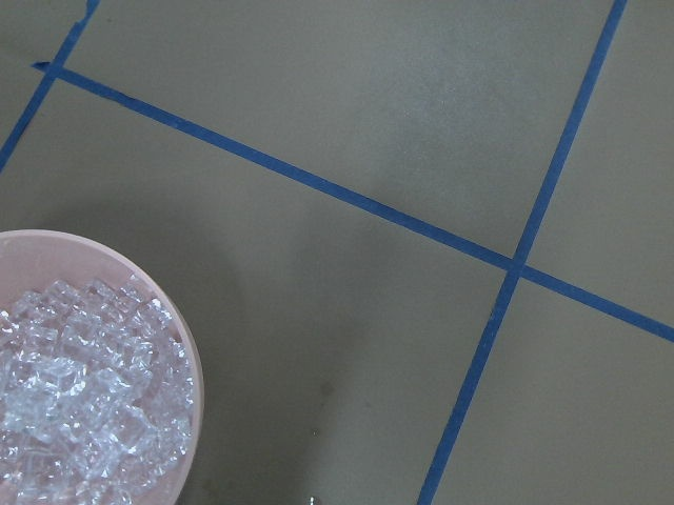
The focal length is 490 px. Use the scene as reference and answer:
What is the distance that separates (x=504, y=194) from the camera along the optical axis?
14.97 inches

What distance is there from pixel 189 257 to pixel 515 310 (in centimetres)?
25.0

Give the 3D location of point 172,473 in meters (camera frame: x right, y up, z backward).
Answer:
(-0.104, -0.140, -0.306)

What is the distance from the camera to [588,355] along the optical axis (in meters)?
0.362

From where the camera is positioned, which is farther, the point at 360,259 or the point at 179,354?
the point at 360,259

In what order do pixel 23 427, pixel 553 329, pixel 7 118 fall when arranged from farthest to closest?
1. pixel 7 118
2. pixel 553 329
3. pixel 23 427

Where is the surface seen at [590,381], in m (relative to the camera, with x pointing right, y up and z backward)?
(0.186, -0.096, -0.359)

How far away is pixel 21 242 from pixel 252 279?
149 millimetres

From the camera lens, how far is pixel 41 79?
394 mm

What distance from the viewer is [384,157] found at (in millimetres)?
385

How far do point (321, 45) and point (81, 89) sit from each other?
0.648 feet

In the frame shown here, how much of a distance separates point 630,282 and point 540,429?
131 mm

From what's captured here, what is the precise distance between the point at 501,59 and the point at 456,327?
0.222 meters

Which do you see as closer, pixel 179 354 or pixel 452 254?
pixel 179 354

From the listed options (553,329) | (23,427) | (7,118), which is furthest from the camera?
(7,118)

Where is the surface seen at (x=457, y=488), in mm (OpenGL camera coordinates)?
(85, -170, -347)

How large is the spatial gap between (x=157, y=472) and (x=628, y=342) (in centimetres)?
34.4

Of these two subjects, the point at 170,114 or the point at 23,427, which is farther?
the point at 170,114

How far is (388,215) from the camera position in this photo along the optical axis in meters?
0.377

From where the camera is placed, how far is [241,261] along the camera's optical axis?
1.217 ft

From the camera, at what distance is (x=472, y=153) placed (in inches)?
15.17

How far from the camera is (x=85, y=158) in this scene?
383 millimetres

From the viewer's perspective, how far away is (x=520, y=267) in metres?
0.371
